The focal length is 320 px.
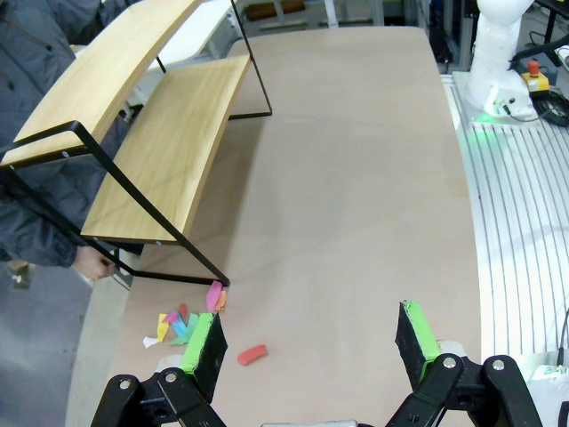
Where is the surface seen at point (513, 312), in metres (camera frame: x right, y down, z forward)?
(0.437, 0.181, 0.500)

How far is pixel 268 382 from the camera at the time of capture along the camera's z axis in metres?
0.42

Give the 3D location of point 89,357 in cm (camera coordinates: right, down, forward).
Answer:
(-106.6, 73.9, 139.1)

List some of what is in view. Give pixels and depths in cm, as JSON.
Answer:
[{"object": "scraps", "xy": [181, 324], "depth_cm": 49.2}, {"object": "shelf", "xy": [170, 134], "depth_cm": 49.5}]

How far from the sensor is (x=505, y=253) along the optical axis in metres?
0.56

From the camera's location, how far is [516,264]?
21.47 inches

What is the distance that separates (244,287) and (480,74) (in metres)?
0.78

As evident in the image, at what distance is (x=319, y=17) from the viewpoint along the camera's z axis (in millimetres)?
2822

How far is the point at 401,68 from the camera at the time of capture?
0.70 meters

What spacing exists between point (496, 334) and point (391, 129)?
45.1 centimetres

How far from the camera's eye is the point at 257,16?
9.706ft

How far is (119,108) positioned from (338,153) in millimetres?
426

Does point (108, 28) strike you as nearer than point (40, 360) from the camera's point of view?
Yes

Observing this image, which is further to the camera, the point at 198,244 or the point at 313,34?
the point at 313,34

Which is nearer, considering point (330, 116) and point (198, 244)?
point (198, 244)

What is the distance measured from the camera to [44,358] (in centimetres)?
143.2

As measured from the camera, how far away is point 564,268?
50.5 cm

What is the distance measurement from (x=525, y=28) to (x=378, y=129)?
174.8cm
